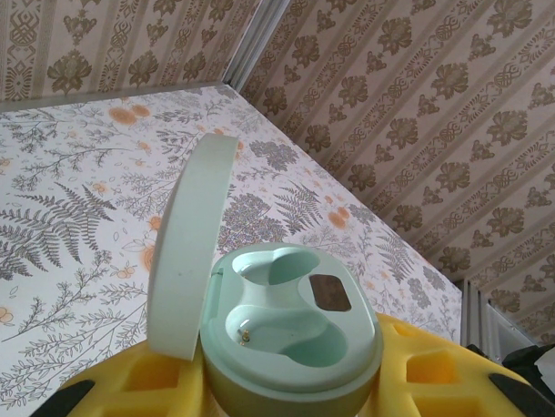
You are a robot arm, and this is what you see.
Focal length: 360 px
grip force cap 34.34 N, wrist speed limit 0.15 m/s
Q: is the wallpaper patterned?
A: Yes, it has a repeating floral and striped pattern.
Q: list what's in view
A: A mint green earbud case, yellow gripper fingers with black parts, a white surface with a plant print, and patterned wallpaper.
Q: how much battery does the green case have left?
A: Can't tell, a photo doesn't show its charge level.
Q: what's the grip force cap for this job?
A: The grip force cap is 34.34 N.
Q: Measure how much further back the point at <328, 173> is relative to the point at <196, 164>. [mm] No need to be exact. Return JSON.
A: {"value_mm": 729}
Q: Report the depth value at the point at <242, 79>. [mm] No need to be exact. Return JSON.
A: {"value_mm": 877}
